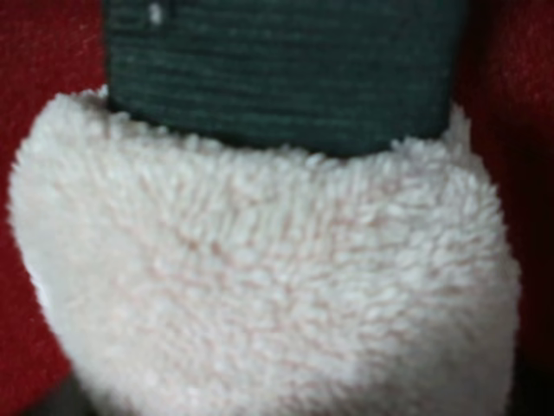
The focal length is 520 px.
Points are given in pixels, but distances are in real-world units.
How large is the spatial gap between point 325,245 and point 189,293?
18mm

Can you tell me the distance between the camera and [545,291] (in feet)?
0.318

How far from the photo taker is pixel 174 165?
66 mm

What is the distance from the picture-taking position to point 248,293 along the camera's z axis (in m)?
0.066

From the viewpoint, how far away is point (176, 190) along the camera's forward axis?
66 millimetres

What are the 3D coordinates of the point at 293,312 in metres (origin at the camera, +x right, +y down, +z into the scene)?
(0.002, 0.013, 0.066)

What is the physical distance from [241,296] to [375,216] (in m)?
0.019

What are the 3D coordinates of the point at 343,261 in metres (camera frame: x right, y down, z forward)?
(0.008, 0.007, 0.065)

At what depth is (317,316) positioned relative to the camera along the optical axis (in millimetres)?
66

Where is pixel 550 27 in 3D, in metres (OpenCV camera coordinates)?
(0.046, -0.030, 0.089)

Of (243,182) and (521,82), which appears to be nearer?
(243,182)

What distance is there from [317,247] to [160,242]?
2.0 centimetres

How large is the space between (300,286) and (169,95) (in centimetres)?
3.0

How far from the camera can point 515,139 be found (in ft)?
0.306

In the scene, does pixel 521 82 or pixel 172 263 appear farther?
pixel 521 82

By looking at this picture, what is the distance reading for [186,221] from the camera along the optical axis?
0.066 meters

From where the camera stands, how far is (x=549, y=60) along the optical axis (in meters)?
0.090

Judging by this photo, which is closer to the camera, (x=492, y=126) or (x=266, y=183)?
(x=266, y=183)

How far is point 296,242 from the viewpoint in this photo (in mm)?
65
